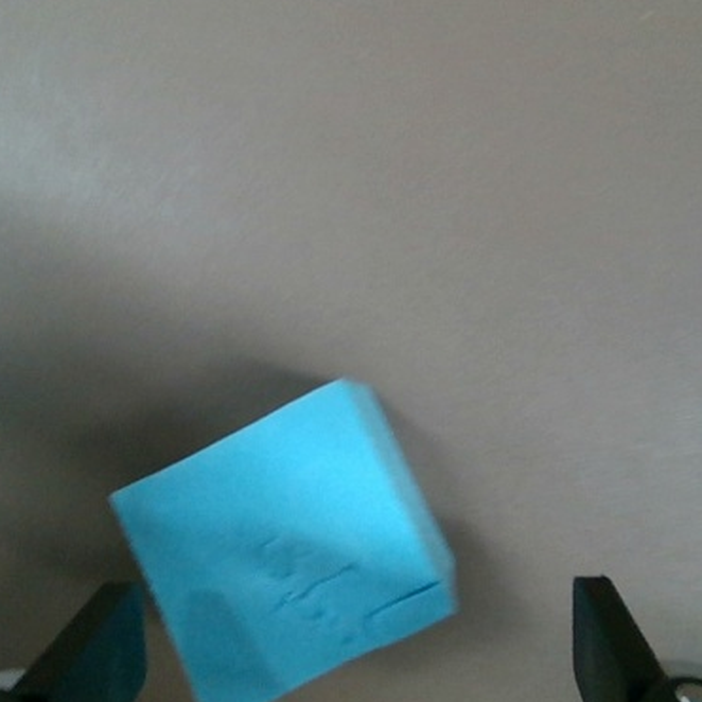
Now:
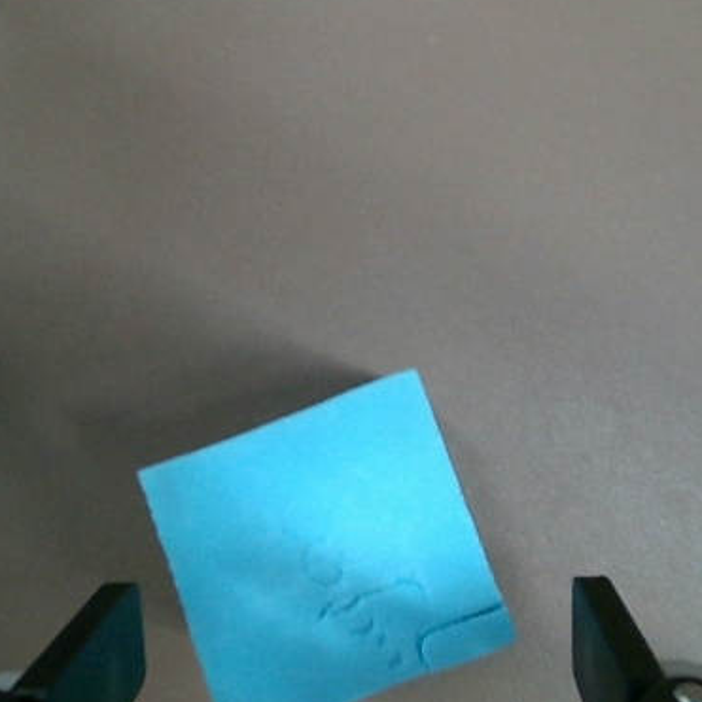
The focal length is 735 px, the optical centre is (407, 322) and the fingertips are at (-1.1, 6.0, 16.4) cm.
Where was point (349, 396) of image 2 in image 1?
[289, 408]
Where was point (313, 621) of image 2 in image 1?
[271, 611]
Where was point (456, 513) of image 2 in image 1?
[391, 504]
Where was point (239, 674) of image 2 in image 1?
[212, 663]
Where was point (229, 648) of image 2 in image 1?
[201, 641]
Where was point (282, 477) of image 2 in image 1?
[237, 485]
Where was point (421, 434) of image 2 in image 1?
[352, 436]
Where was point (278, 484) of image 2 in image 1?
[234, 492]
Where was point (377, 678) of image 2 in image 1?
[331, 656]
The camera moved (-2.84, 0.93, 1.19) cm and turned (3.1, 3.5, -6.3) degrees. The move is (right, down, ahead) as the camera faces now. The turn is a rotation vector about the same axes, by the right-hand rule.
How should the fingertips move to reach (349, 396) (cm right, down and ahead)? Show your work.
Match in image 1: (289, 408)
Lens distortion: small
Corrected for the turn = (289, 408) rotated by (-3.1, -3.5, 6.3) degrees = (230, 434)
Parallax in x = 230 - 349 = -119 px
Pixels from centre = 230 - 407 = -177 px
Depth = (focal length * move right - pixels from centre * move ahead) / parallax = (735 * (-2.84) - (-177) * 1.19) / (-119) = (-2087.4 - (-210.63)) / (-119) = -1876.77 / (-119) = 15.8 cm
Right of the camera = (x - centre x) * depth / focal length = (349 - 407) * 15.8 / 735 = -1.2 cm
Down from the camera = (y - centre y) * depth / focal length = (396 - 322) * 15.8 / 735 = 1.6 cm
From the fingertips = (right, down, depth) - fingertips = (-1.2, 1.6, 15.8) - (-1.1, 6.0, 16.4) = (-0.1, -4.4, -0.6) cm
Between the fingers? no
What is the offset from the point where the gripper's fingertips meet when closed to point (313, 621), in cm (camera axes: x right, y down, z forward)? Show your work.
Match in image 1: (271, 611)
Lens distortion: small
Corrected for the turn = (271, 611) rotated by (-3.1, -3.5, 6.3) degrees = (186, 643)
Parallax in x = 186 - 313 = -127 px
Pixels from centre = 186 - 407 = -221 px
Depth = (focal length * move right - pixels from centre * move ahead) / parallax = (735 * (-2.84) - (-221) * 1.19) / (-127) = (-2087.4 - (-262.99)) / (-127) = -1824.41 / (-127) = 14.4 cm
Right of the camera = (x - centre x) * depth / focal length = (313 - 407) * 14.4 / 735 = -1.8 cm
Down from the camera = (y - centre y) * depth / focal length = (621 - 322) * 14.4 / 735 = 5.9 cm
From the fingertips = (right, down, depth) - fingertips = (-1.8, 5.9, 14.4) - (-1.1, 6.0, 16.4) = (-0.7, -0.1, -2.0) cm
Between the fingers? yes
